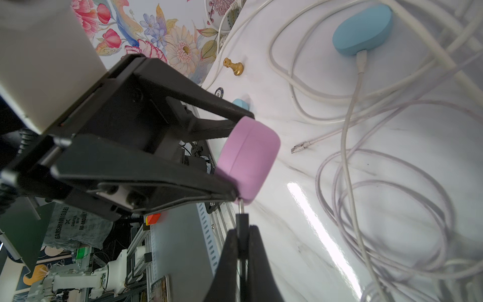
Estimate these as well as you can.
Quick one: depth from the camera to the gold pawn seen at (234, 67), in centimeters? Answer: about 39.7 centimeters
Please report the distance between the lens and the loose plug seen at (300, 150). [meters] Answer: about 0.260 meters
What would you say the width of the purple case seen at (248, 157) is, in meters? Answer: about 0.027 meters
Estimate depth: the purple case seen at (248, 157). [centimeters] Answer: about 8.5 centimeters
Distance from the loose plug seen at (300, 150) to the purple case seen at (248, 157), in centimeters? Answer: about 19.9 centimeters
